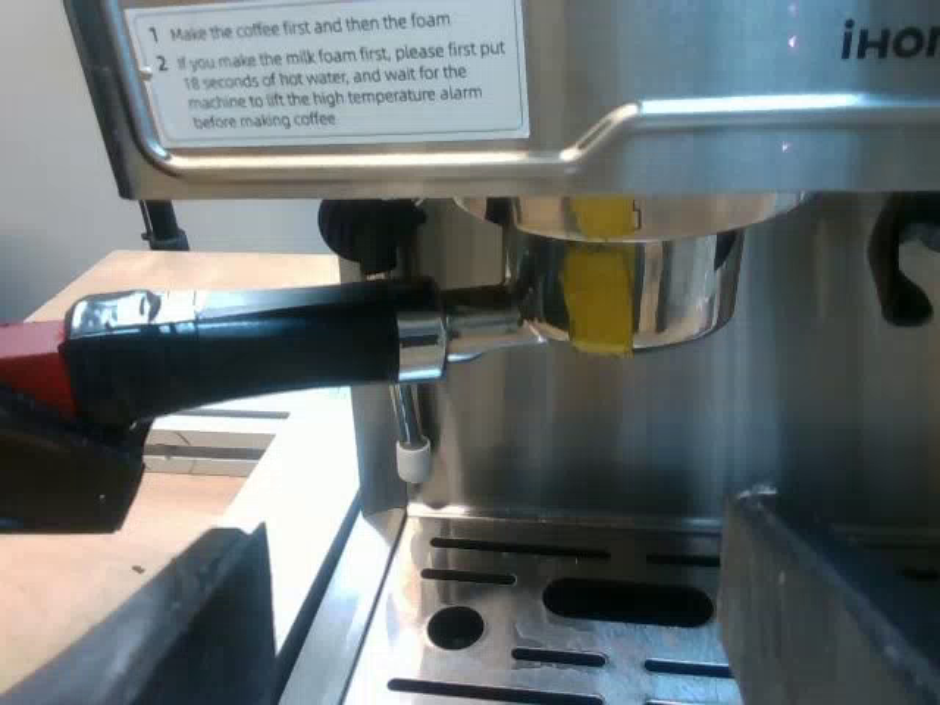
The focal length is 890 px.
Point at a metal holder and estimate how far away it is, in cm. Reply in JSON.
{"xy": [632, 294], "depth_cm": 20.9}
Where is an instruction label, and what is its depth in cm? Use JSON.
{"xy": [331, 66], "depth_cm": 15.6}
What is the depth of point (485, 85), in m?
0.154
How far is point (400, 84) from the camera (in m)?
0.156
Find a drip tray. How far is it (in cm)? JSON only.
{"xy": [588, 588], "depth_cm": 31.1}
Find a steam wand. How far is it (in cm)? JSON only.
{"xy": [407, 426], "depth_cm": 32.4}
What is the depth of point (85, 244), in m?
1.417
